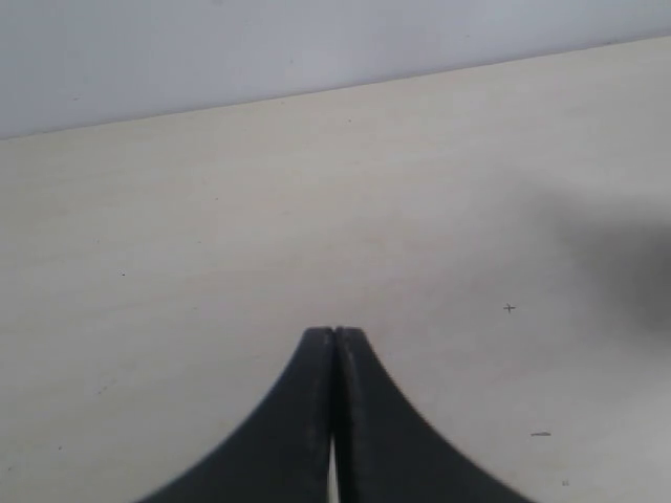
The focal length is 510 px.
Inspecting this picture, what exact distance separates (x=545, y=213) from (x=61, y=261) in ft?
1.500

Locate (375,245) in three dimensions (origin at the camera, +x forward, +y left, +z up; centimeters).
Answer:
(48.0, -4.0, -1.6)

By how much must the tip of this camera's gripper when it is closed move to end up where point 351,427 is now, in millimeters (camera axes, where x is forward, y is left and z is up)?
(-41, -1, 2)

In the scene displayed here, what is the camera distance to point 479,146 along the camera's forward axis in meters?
0.594

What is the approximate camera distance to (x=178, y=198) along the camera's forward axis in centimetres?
52.4

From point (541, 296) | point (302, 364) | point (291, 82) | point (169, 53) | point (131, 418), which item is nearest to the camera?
point (302, 364)

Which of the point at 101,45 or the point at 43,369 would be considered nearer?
the point at 43,369

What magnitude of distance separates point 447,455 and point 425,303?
369mm

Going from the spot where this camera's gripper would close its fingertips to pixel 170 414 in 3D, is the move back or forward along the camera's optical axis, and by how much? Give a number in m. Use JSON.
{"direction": "forward", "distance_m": 0.243}

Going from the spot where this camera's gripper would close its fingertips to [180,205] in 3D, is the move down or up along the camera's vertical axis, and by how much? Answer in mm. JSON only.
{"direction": "up", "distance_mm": 54}

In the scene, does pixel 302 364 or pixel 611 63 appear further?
pixel 611 63

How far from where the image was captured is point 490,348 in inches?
15.86

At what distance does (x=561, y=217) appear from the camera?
20.05 inches

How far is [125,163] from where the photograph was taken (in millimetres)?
564

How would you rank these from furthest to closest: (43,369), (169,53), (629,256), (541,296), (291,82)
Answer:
(291,82) > (169,53) > (629,256) > (541,296) > (43,369)

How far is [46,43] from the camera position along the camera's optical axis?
541 mm

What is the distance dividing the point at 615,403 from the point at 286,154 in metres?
0.388

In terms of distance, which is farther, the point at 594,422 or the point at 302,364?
the point at 594,422

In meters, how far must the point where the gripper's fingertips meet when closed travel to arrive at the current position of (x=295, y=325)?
0.302

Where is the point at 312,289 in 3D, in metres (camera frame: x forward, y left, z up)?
(0.442, 0.017, -0.053)

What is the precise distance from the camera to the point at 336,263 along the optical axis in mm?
464

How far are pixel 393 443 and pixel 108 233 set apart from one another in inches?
18.53

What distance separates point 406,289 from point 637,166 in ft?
1.054

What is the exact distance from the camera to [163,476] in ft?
1.093

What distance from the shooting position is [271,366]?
0.390 m

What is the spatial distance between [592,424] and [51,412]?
0.375 metres

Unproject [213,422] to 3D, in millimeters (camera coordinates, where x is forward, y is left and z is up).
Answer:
(358, 83, -134)
